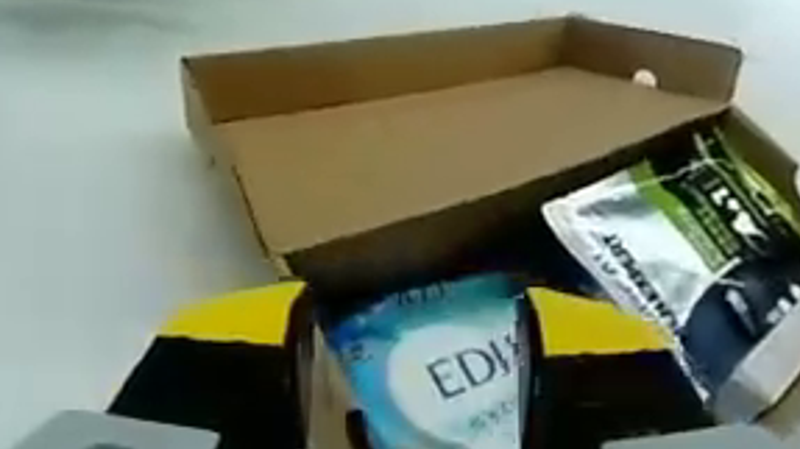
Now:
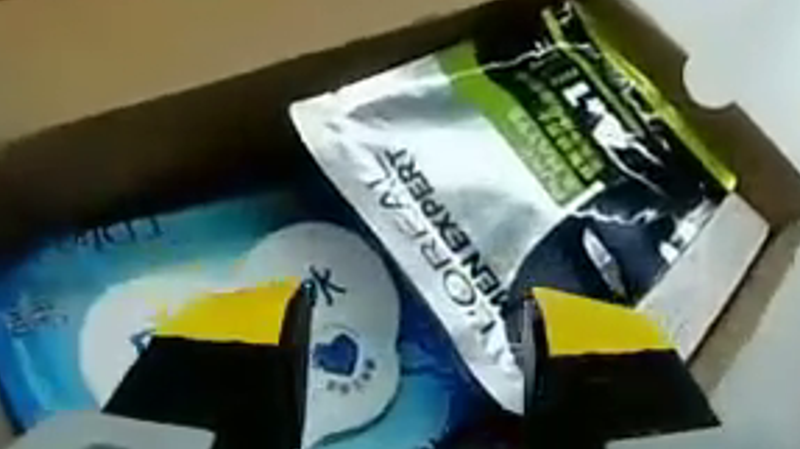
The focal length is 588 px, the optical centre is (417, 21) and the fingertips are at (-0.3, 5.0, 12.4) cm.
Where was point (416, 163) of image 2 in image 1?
[622, 243]
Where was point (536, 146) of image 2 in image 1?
[696, 232]
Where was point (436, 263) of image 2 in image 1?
[639, 308]
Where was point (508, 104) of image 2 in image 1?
[676, 203]
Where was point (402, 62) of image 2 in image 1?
[606, 176]
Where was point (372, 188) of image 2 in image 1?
[597, 260]
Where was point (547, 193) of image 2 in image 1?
[705, 264]
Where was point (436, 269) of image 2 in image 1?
[640, 312]
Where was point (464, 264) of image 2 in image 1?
[656, 309]
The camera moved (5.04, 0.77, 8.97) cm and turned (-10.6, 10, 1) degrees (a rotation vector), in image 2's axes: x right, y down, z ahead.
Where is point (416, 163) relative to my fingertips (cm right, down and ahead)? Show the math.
Same point in image 1: (622, 243)
Lens distortion: too large to triangulate
Estimated depth ~ 18.3 cm
Right of the camera = (x - centre x) * depth / focal length = (416 - 417) * 18.3 / 588 = 0.0 cm
Down from the camera = (y - centre y) * depth / focal length = (163 - 21) * 18.3 / 588 = 4.4 cm
From the fingertips = (right, down, depth) - fingertips = (0.0, 4.4, 18.3) - (-0.3, 5.0, 12.4) = (0.3, -0.6, 5.9) cm
Between the fingers? no
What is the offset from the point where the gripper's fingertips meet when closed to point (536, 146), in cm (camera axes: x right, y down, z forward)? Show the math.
Same point in image 1: (696, 232)
Lens distortion: too large to triangulate
Estimated depth ~ 20.4 cm
Right of the camera ~ 4.2 cm
Down from the camera ~ 4.5 cm
From the fingertips = (right, down, depth) - fingertips = (4.2, 4.5, 20.4) - (-0.3, 5.0, 12.4) = (4.5, -0.5, 8.0) cm
Between the fingers? no
